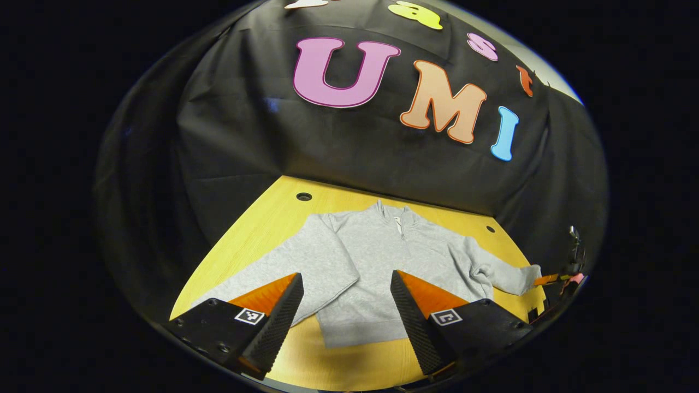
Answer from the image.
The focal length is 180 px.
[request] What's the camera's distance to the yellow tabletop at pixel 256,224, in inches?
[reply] Maybe 15.5in.
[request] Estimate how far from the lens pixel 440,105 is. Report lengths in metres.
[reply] 0.423m or so.
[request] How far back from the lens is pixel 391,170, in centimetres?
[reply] 59.1cm, roughly.
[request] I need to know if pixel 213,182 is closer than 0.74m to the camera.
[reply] yes
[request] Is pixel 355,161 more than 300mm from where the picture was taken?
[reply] yes
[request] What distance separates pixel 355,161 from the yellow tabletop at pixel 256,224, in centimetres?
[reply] I get 38.4cm.
